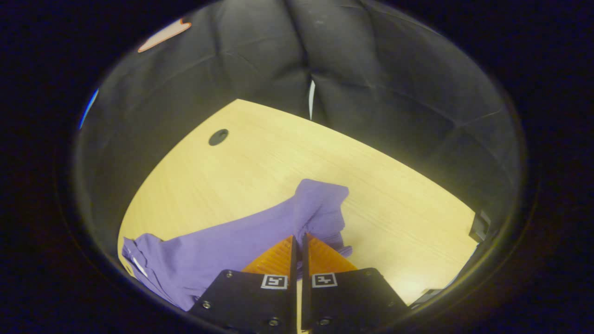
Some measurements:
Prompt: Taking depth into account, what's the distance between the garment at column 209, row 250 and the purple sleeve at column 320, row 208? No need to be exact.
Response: 16 cm

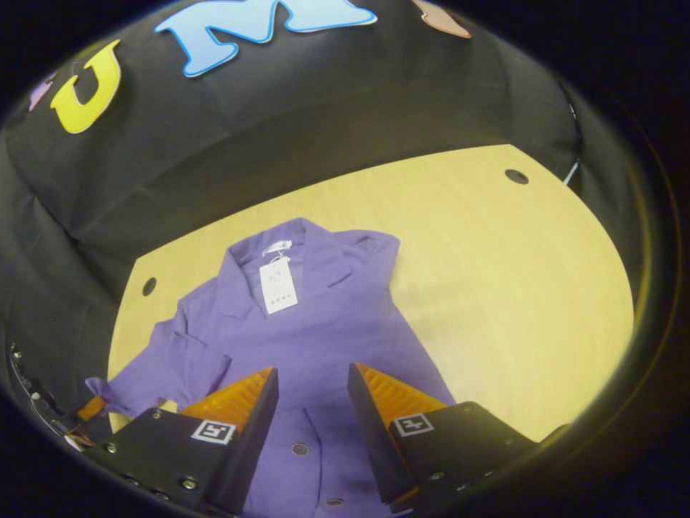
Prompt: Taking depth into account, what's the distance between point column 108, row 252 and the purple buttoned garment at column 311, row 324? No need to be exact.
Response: 89 cm

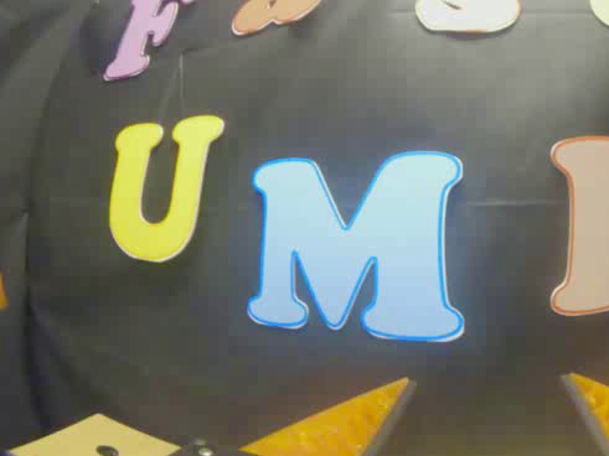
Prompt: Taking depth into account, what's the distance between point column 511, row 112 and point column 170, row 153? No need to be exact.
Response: 74 cm

